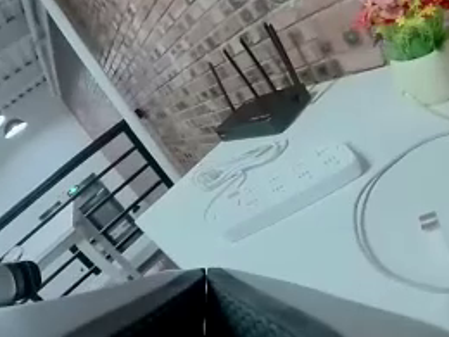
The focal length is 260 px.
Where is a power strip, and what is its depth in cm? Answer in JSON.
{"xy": [277, 189], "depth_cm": 36.0}
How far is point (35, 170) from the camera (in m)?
4.08
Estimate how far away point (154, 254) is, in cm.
175.6
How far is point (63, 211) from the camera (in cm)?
137.7
